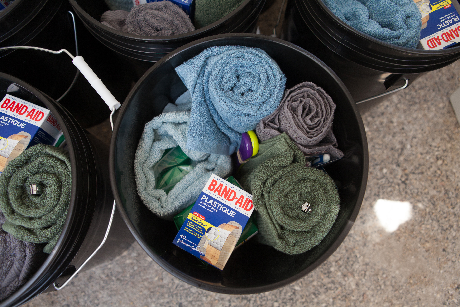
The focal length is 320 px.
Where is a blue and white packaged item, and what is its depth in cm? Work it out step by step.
Location: (215, 222)
Edge pixels: (198, 257), (234, 185)
Apparent size = √((234 − 198)² + (257 − 185)²) = 80 px
Actual size ≈ 9.6 cm
Depth = focal length × actual size / apparent size = 320 × 9.6 / 80 = 38.4 cm
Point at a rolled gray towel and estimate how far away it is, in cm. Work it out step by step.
Location: (303, 119)
Edge pixels: (276, 109), (343, 154)
Apparent size = √((343 − 276)² + (154 − 109)²) = 81 px
Actual size ≈ 10.1 cm
Depth = focal length × actual size / apparent size = 320 × 10.1 / 81 = 39.9 cm
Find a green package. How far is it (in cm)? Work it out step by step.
Location: (245, 231)
Edge pixels: (175, 215), (256, 225)
Apparent size = √((256 − 175)² + (225 − 215)²) = 82 px
Actual size ≈ 10.5 cm
Depth = focal length × actual size / apparent size = 320 × 10.5 / 82 = 41.0 cm
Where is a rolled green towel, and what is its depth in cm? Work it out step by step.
Location: (289, 196)
Edge pixels: (265, 141), (311, 248)
Apparent size = √((311 − 265)² + (248 − 141)²) = 116 px
Actual size ≈ 13.6 cm
Depth = focal length × actual size / apparent size = 320 × 13.6 / 116 = 37.5 cm
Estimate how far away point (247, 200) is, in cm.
38.4
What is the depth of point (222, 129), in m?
0.430
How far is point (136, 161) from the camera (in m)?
0.413
